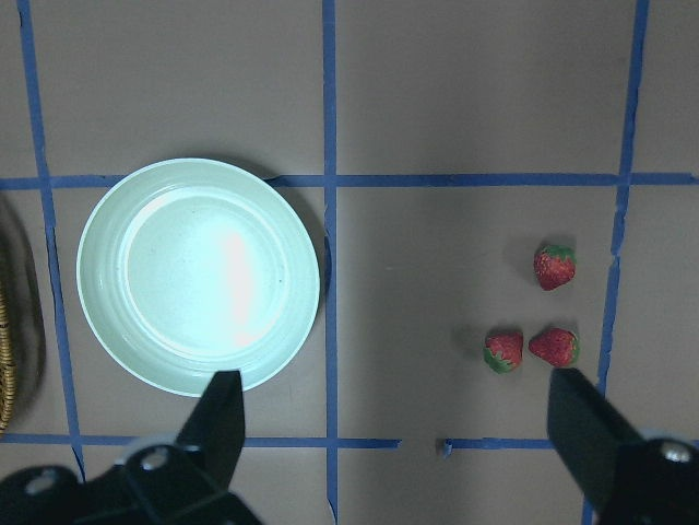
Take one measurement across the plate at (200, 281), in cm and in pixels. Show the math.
Actual size ≈ 19.4 cm
Edge pixels: (79, 291), (315, 260)
Size in pixels = √((315 - 79)² + (291 - 260)²) = 238 px
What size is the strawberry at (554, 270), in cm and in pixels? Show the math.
Actual size ≈ 3.4 cm
Edge pixels: (554, 245), (554, 288)
Size in pixels = 288 - 245 = 43 px
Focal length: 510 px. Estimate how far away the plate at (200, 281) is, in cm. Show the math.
Depth = focal length × actual size / size in pixels = 510 × 19.4 / 238 = 41.6 cm
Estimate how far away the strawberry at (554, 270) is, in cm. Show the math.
Depth = focal length × actual size / size in pixels = 510 × 3.4 / 43 = 40.3 cm
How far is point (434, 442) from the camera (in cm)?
46.2
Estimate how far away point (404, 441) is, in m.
0.46
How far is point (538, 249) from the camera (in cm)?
42.4
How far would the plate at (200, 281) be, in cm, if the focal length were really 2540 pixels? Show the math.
Depth = focal length × actual size / size in pixels = 2540 × 19.4 / 238 = 207.0 cm
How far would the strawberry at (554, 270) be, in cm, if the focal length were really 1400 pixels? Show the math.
Depth = focal length × actual size / size in pixels = 1400 × 3.4 / 43 = 110.7 cm
